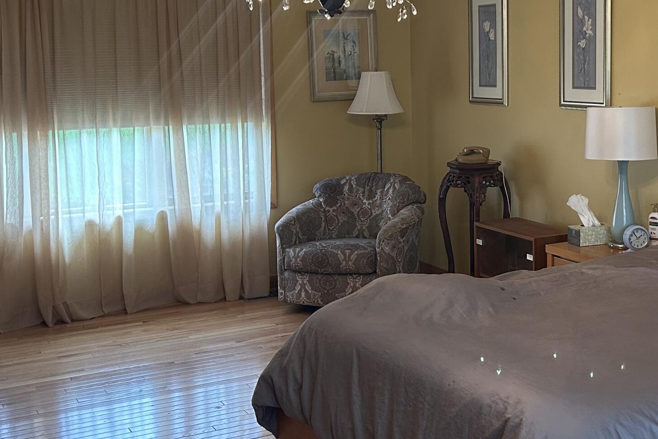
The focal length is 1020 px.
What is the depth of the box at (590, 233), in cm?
525.0
